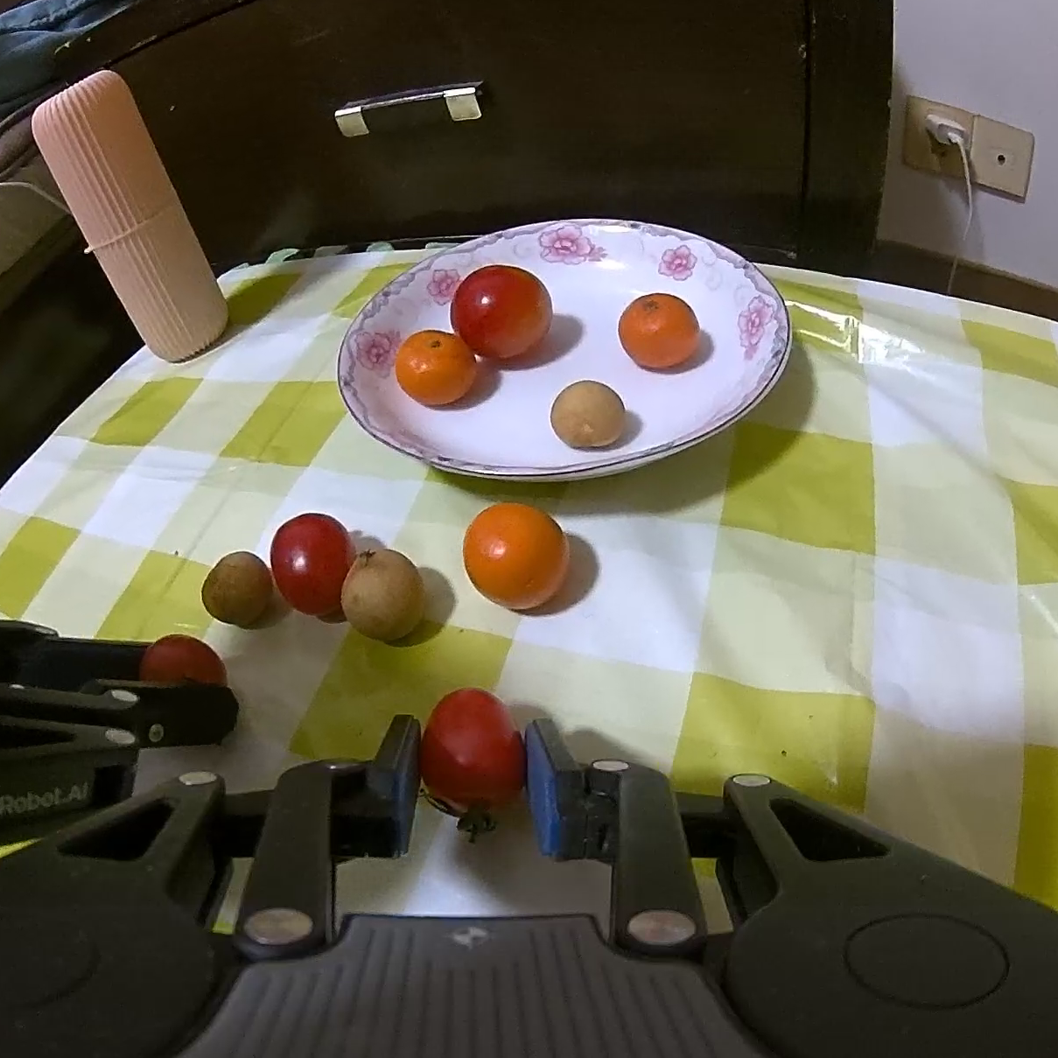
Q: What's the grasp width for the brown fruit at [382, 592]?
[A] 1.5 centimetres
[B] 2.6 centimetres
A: [B]
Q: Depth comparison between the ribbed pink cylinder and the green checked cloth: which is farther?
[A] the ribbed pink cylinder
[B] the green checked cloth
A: [A]
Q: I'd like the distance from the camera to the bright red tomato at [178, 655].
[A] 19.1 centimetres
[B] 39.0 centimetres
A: [A]
